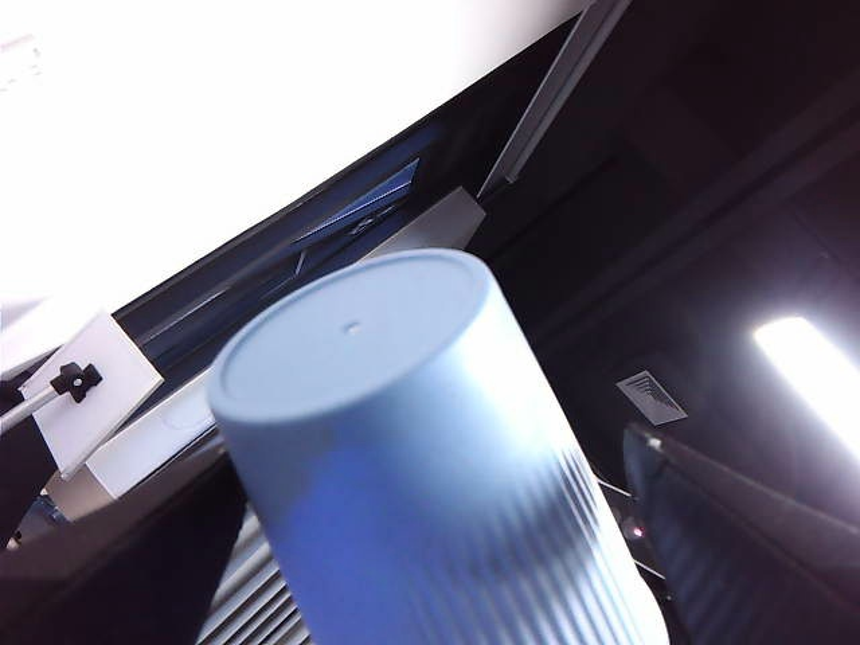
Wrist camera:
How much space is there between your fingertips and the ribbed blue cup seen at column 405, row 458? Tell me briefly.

roughly 0.041 m

